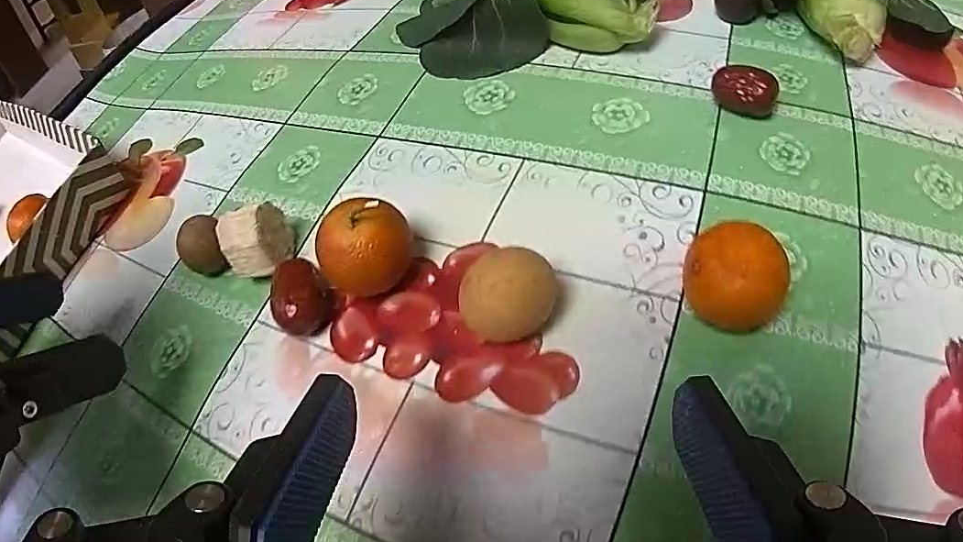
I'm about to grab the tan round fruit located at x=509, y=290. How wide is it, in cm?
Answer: Approx. 2.7 centimeters.
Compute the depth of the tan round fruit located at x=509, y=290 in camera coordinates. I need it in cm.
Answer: Approx. 14.9 centimeters.
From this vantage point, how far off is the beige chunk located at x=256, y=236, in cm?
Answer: Approx. 17.9 centimeters.
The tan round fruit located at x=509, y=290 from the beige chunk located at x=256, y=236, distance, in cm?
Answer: Approx. 9.4 centimeters.
